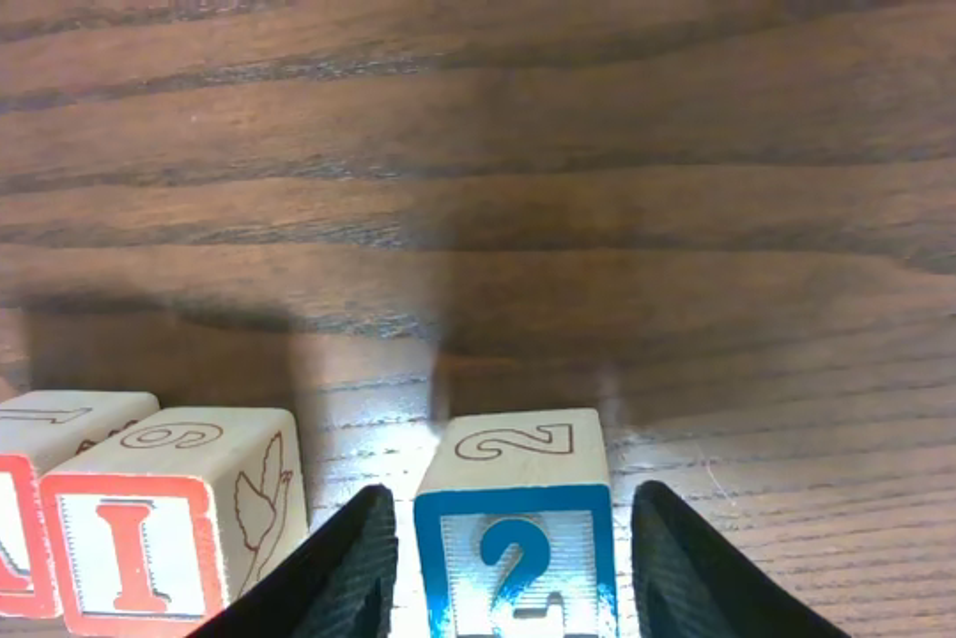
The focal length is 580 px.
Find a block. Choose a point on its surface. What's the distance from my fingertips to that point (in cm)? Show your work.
Where the fingertips would meet: at (505, 528), depth ≈ 9.5 cm
Block: at (514, 520), depth ≈ 8.4 cm
Forward = object depth − fingertip depth = 8.4 − 9.5 = -1.1 cm
Right of the fingertips ≈ 0.1 cm
Down from the fingertips ≈ -0.5 cm
Straight-line distance = √(forward² + right² + down²) = √((-1.1)² + 0.1² + (-0.5)²) = 1.2 cm
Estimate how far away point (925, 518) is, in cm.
11.0
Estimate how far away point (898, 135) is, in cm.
9.7
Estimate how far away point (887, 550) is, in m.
0.112
